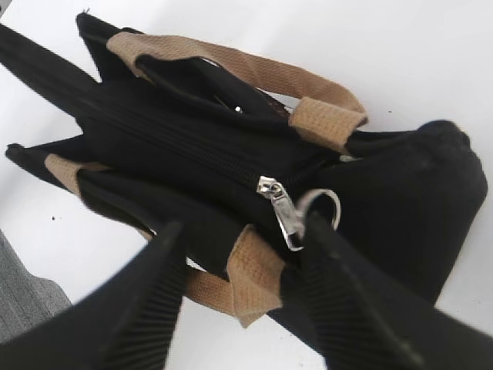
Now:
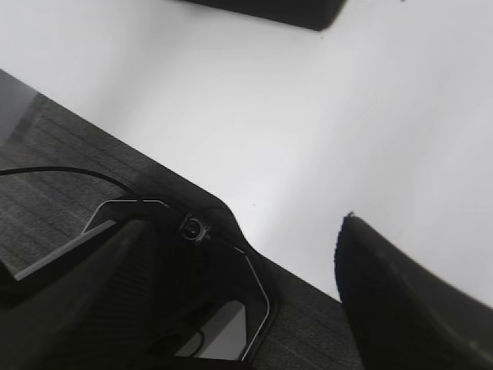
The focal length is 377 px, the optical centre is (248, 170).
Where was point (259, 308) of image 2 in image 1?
out of view
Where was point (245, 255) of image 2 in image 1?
out of view
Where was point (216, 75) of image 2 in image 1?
out of view
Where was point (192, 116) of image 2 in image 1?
out of view
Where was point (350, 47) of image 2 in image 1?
out of view
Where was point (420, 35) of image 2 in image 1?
out of view
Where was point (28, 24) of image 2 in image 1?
[91, 260]
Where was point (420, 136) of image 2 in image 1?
out of view
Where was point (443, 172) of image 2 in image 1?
out of view
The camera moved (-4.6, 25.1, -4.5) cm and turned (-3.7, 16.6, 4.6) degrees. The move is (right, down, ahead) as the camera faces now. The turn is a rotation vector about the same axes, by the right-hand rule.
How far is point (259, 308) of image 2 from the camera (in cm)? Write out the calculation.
Match in image 1: out of view, so can't triangulate
Depth ≈ 93.4 cm
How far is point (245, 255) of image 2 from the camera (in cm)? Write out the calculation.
Match in image 1: out of view, so can't triangulate
Depth ≈ 95.1 cm
